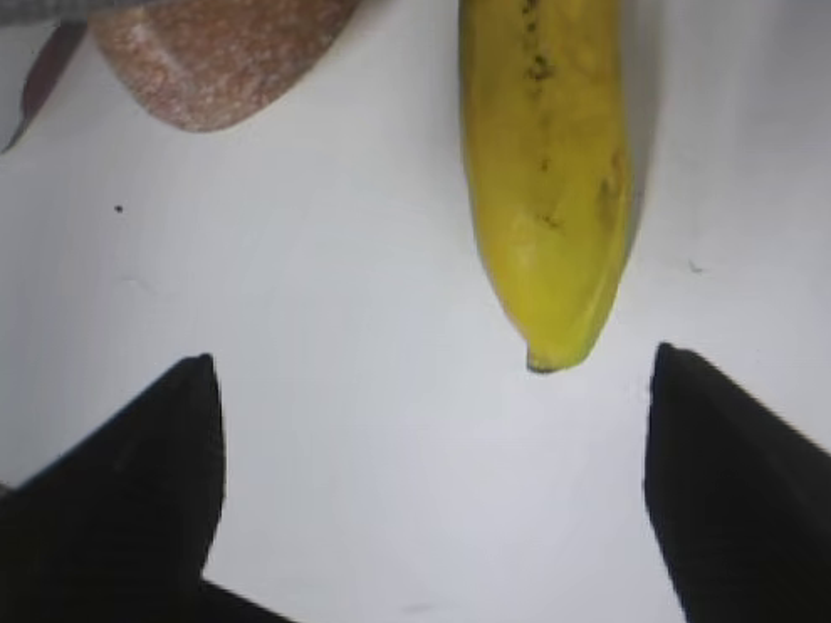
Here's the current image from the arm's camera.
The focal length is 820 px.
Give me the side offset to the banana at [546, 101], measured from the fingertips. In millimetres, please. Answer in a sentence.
Taken left-right from the claw, the banana at [546, 101] is located 27 mm to the right.

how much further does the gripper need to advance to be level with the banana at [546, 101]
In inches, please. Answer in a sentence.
Looking down the gripper's axis, the fingertips are behind the banana at [546, 101] by 3.1 in.

